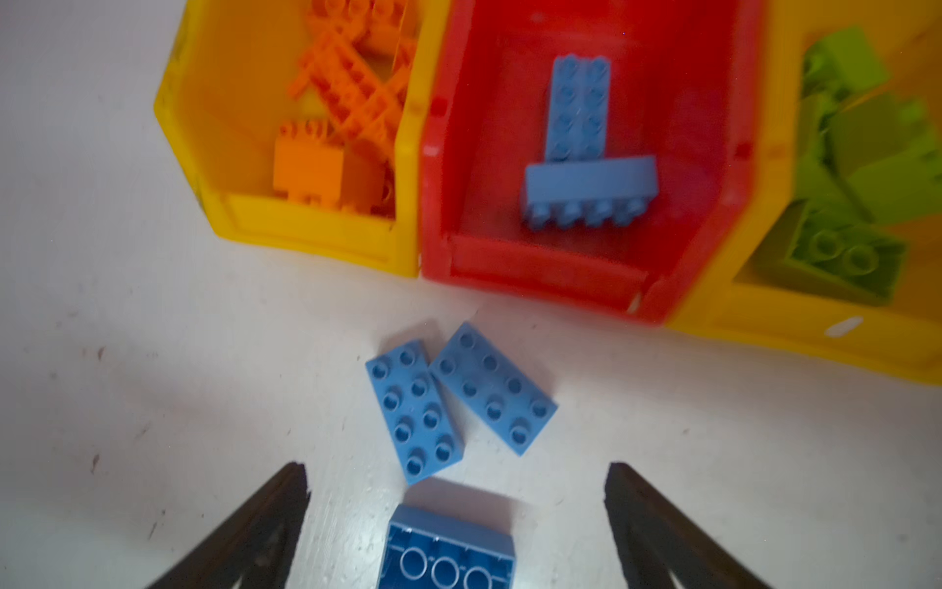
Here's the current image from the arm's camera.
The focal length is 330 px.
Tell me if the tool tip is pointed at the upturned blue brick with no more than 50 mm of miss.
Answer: No.
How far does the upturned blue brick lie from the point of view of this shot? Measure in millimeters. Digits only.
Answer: 171
